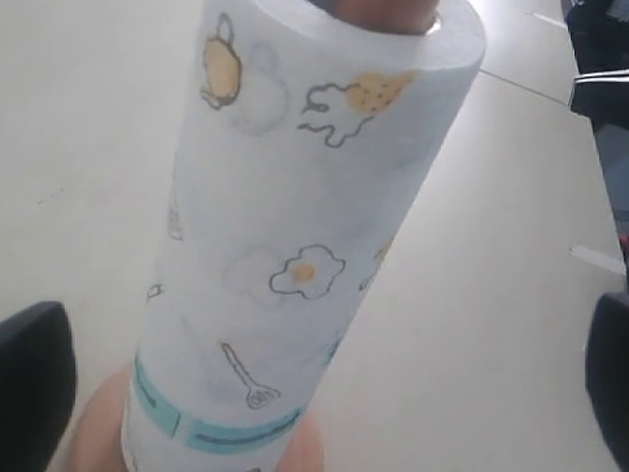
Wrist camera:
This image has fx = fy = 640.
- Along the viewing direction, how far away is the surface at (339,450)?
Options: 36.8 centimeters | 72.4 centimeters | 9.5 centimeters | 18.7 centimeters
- 36.8 centimeters
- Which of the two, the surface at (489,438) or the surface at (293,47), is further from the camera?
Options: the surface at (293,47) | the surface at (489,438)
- the surface at (489,438)
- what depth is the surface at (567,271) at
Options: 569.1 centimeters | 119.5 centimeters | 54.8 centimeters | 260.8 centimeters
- 54.8 centimeters
